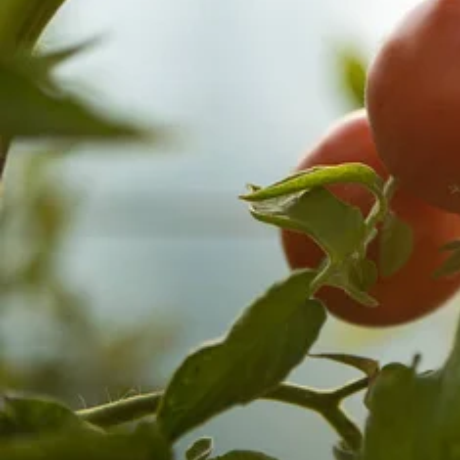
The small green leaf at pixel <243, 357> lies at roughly 20.9 inches from the camera.
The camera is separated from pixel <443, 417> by 19.8 inches.
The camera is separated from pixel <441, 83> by 27.0 inches.
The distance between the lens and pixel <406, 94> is 27.1 inches.
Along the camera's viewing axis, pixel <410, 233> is 27.9 inches out.
